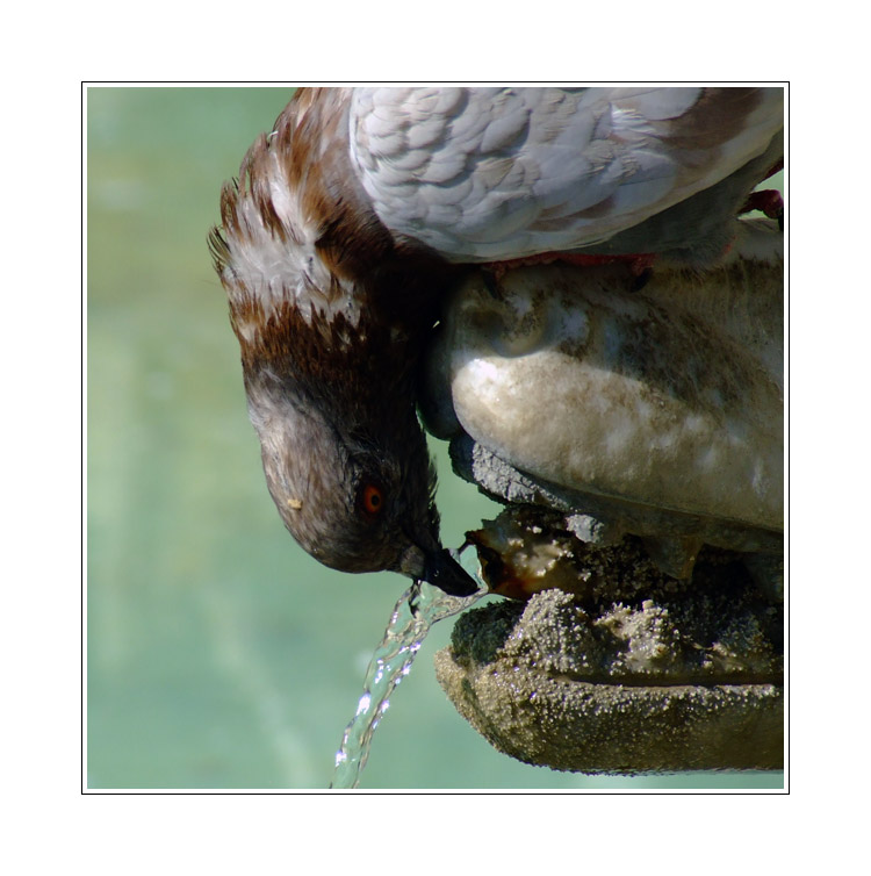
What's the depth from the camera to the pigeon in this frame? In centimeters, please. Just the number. 37.9
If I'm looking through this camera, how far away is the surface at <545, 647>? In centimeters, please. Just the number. 41.5
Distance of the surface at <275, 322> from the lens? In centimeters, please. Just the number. 39.7
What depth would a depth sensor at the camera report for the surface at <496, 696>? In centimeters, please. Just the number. 41.5
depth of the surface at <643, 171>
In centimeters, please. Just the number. 36.3
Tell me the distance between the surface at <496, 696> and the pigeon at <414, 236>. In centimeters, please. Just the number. 11.8
